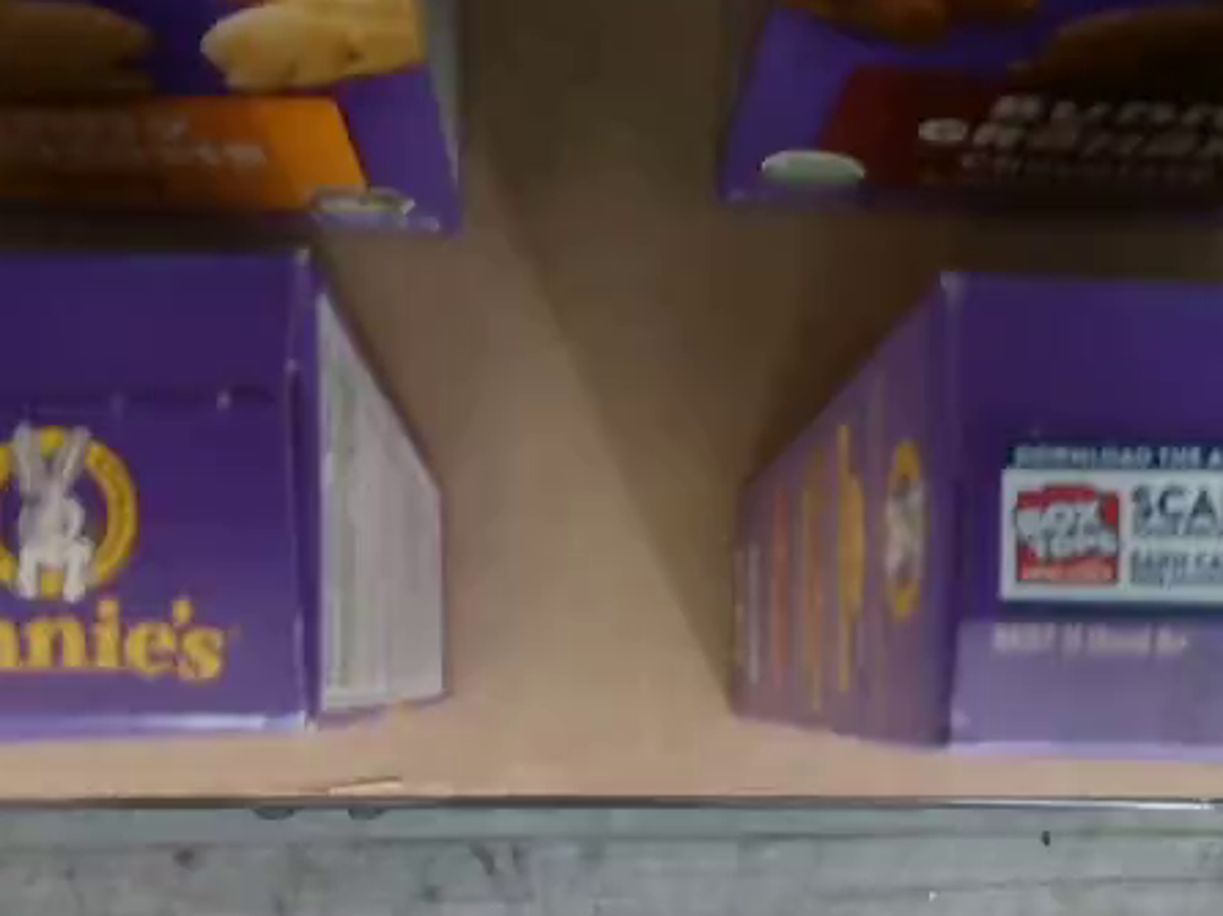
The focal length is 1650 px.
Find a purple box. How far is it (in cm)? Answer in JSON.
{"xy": [15, 497], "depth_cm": 15.4}
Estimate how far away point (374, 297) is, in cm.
35.5
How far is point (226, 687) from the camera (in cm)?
15.5
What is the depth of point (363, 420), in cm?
19.7
